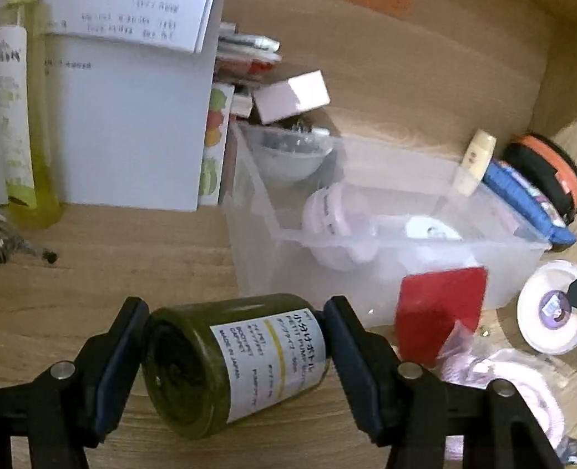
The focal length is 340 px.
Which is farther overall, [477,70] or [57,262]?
[477,70]

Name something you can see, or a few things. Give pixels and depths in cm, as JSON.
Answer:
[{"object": "green bottle", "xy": [238, 371], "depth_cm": 8.4}]

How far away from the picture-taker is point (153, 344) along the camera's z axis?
9.4cm

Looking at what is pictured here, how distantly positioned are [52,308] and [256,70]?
0.233 m

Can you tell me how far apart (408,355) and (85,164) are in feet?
0.913

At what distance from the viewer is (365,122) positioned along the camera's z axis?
0.422 meters

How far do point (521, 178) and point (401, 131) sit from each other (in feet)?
0.671

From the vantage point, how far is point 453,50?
1.256ft

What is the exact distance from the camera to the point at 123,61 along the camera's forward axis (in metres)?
0.202

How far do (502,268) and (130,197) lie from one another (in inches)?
12.01

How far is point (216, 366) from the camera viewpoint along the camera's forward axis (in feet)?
0.265

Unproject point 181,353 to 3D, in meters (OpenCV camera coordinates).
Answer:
(-0.029, 0.034, 0.089)

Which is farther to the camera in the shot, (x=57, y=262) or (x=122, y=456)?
(x=57, y=262)

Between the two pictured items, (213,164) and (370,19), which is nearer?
(213,164)

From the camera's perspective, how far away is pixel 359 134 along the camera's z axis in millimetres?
429

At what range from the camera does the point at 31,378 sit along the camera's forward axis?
131 millimetres

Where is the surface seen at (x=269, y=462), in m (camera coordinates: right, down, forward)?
(-0.005, 0.112, 0.140)

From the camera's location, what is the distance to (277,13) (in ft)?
1.031
